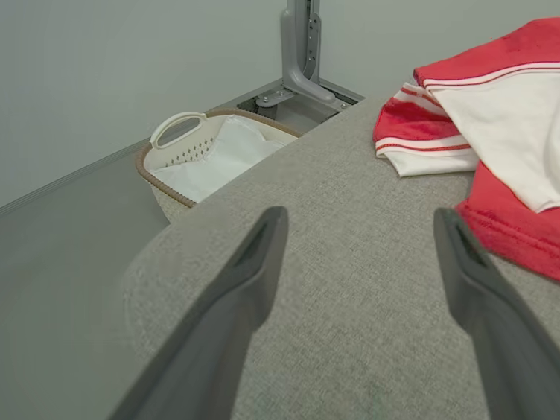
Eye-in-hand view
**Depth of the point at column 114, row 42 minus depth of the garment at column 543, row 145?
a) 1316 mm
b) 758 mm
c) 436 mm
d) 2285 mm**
c) 436 mm

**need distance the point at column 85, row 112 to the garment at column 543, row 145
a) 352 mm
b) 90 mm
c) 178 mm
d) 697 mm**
d) 697 mm

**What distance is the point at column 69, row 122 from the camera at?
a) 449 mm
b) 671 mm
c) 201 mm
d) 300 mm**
b) 671 mm

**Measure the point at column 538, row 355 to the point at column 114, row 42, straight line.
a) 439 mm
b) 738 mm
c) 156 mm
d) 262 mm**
b) 738 mm

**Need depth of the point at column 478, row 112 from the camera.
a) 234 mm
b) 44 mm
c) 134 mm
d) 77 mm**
a) 234 mm

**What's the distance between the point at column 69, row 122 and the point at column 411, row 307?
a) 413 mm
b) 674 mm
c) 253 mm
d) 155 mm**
b) 674 mm

